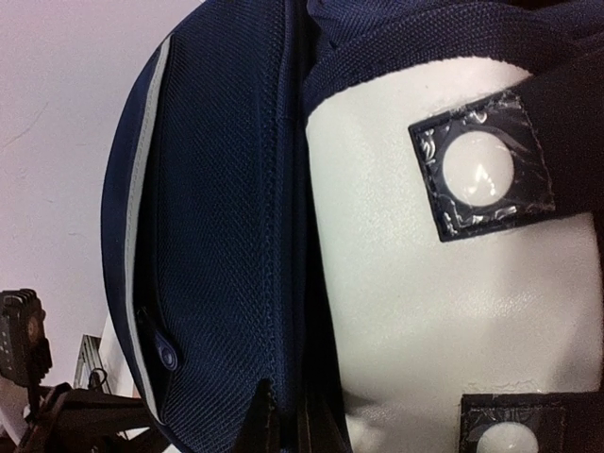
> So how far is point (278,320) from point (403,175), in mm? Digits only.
48
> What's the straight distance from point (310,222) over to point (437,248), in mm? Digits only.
36
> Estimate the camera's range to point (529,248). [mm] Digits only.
51
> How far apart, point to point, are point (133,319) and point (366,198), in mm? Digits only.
128
